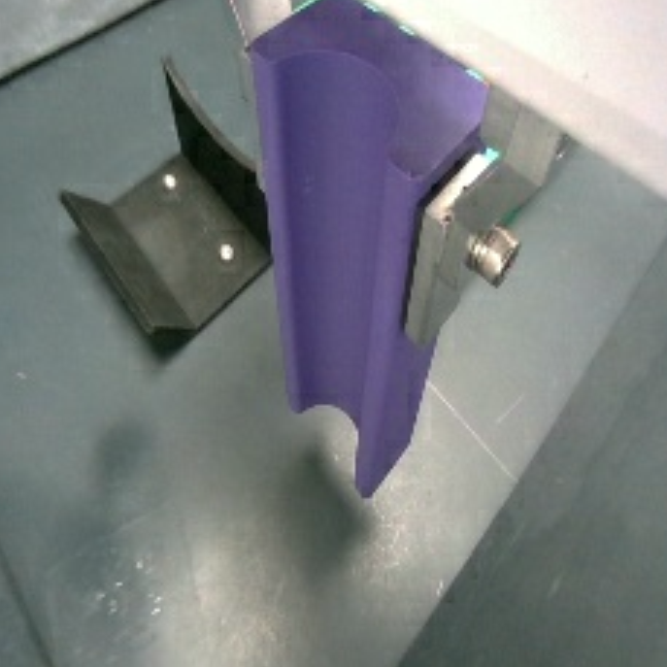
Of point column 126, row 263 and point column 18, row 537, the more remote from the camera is point column 126, row 263.
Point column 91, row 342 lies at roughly 31.7 centimeters from the camera.
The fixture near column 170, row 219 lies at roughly 35.5 centimeters from the camera.
